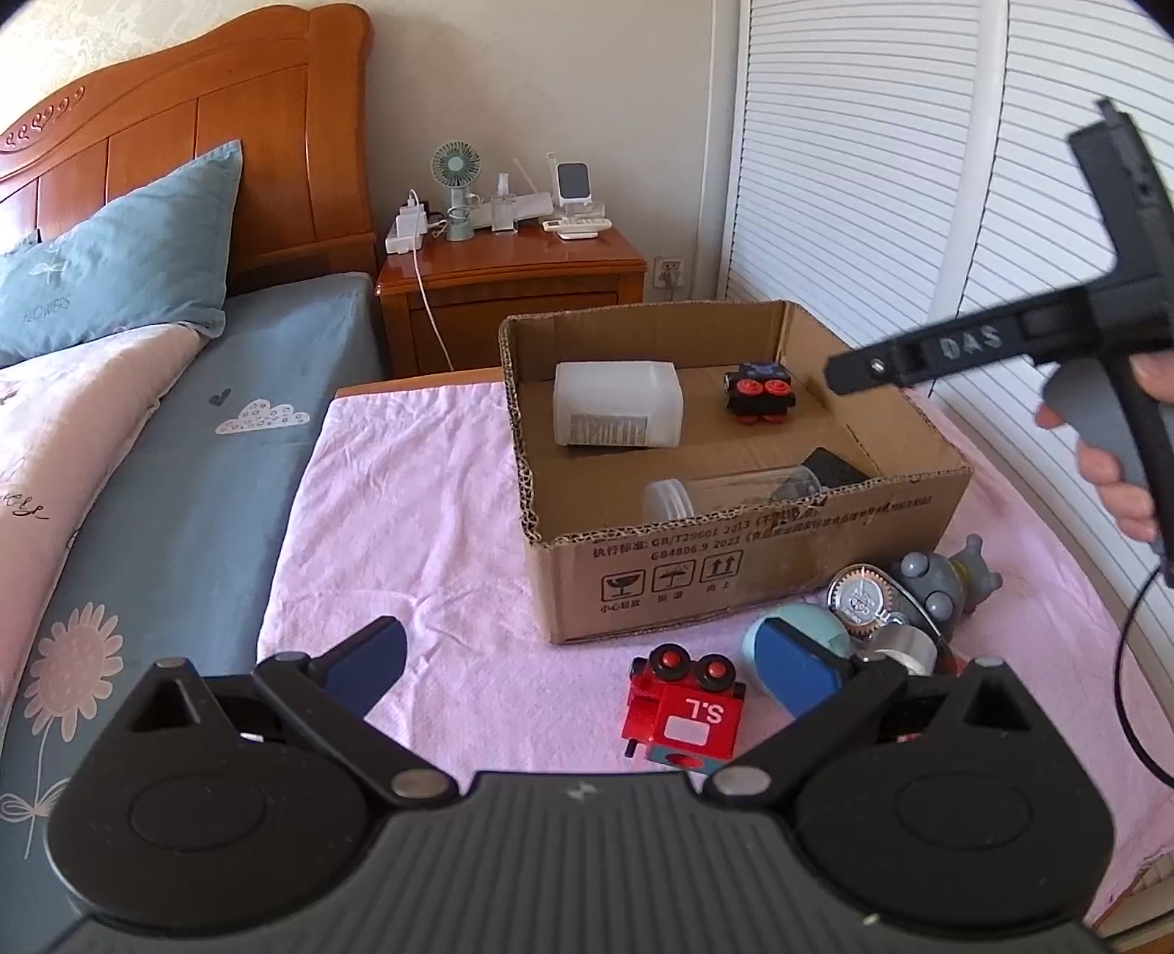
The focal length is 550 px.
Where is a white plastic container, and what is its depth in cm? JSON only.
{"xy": [618, 404], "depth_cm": 34.4}
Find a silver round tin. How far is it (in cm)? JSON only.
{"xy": [906, 646], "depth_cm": 21.6}
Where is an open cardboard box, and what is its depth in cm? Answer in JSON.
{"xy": [734, 580], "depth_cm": 26.1}
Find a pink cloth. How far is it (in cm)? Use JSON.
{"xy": [412, 514], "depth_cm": 34.2}
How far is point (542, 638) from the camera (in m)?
0.27
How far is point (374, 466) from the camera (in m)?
0.38
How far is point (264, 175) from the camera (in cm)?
80.1
